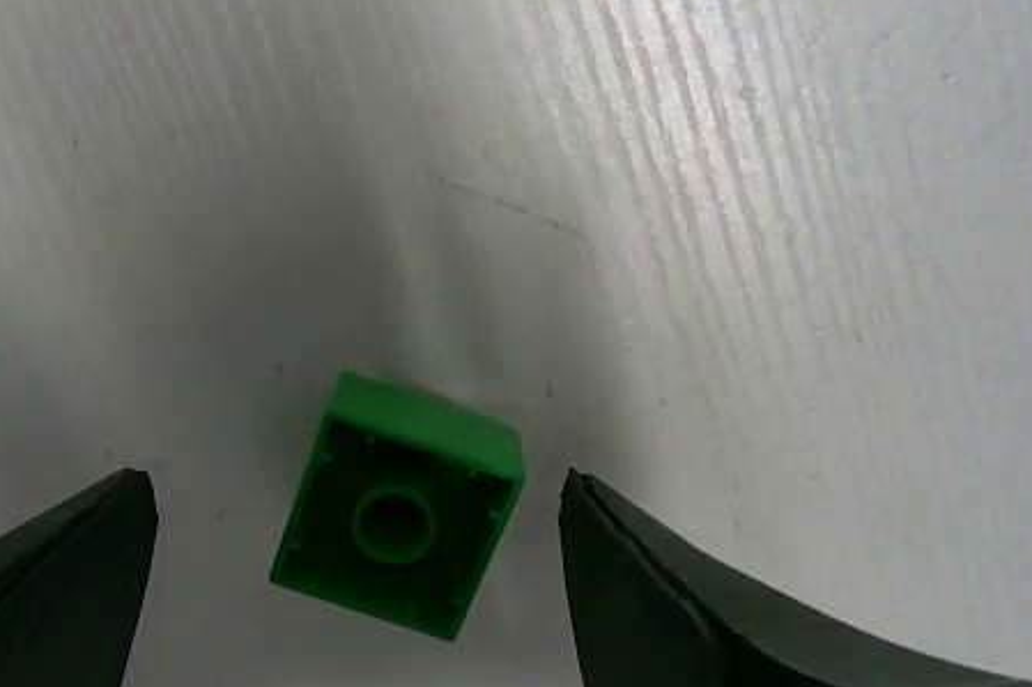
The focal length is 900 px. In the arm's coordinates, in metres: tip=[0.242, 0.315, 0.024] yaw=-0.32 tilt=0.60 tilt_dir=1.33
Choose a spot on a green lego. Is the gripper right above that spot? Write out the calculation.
Green lego: pixel (410, 483)
Going straight down, the gripper lands at: (355, 492)
Gap right in the picture ≈ 0.010 m
Gap up in the picture ≈ 0.005 m
Picture right, in the arm's axes = (cos(yaw), sin(yaw)) = (cos(-0.32), sin(-0.32)) = (0.949, -0.315)
Picture up, in the arm's axes = (-sin(yaw), cos(yaw)) = (0.315, 0.949)
Move = gap right * picture right + gap up * picture up = 0.010 * (0.949, -0.315) + 0.005 * (0.315, 0.949) = (0.011, 0.002) m
New position = tip + move = (0.242, 0.315) + (0.011, 0.002) = (0.253, 0.317) m
Distance to move = sqrt(0.011^2 + 0.002^2) = 0.011 m
Lined up (within 0.02 m)? 0.011 < 0.02, so yes
